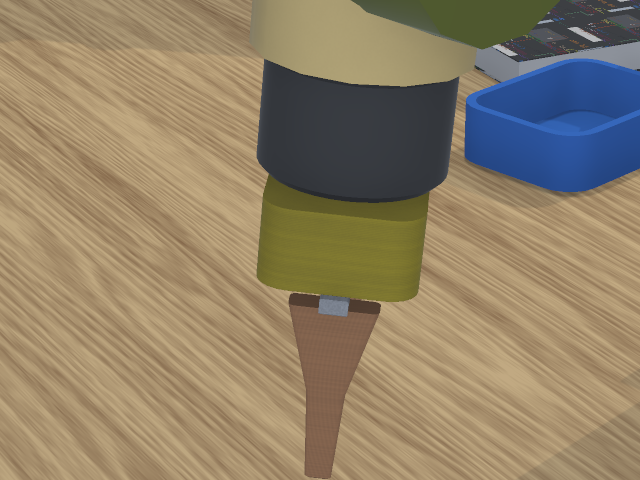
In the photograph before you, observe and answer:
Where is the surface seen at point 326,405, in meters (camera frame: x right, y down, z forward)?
(0.002, 0.062, 0.780)

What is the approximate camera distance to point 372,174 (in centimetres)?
75.2

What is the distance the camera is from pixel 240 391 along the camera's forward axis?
1.076m

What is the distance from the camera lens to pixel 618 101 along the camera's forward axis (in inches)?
56.09

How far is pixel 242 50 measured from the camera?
5.146 ft

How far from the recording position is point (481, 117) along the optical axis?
1.345m

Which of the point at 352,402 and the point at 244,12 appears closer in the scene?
the point at 352,402

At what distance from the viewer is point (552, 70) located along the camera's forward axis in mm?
1418

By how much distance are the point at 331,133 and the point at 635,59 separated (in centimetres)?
81.3

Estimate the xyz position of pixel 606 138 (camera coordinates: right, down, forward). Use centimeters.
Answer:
(18.0, -6.4, 131.7)

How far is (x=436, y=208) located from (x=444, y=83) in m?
0.542

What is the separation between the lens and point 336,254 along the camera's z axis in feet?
2.469

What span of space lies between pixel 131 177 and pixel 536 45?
1.105ft

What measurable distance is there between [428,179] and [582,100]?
69.5 centimetres

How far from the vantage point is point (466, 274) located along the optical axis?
1206mm

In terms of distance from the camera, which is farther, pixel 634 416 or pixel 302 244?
pixel 634 416

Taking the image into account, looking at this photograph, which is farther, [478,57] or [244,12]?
[244,12]
